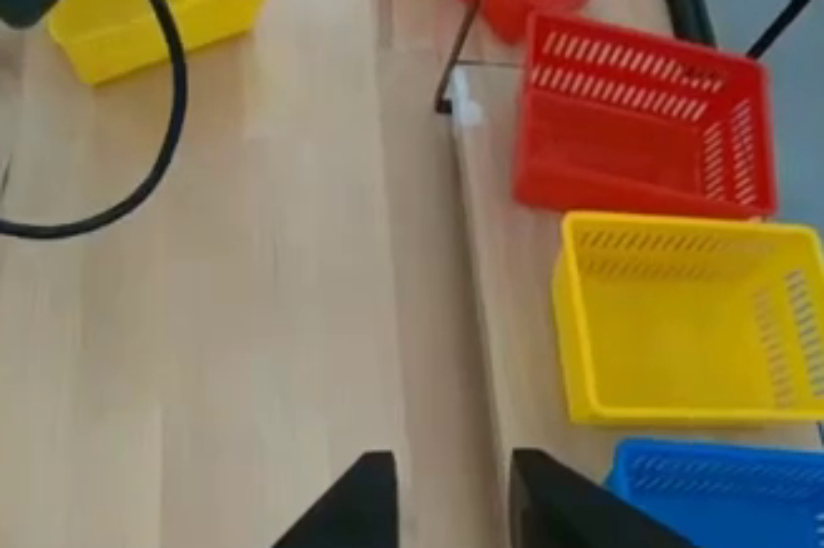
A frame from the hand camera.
Query: To move the blue basket at <792, 516> onto the spot where the red basket at <641, 111> is, which way and how far in camera left/right, up/down and forward/back? Answer in centimeters. Use signs: + is right and up and forward.
Result: (-5.5, 25.0, 8.6)
Query: In terms of width, is the red basket at <641, 111> larger than 27 centimetres?
Result: No.
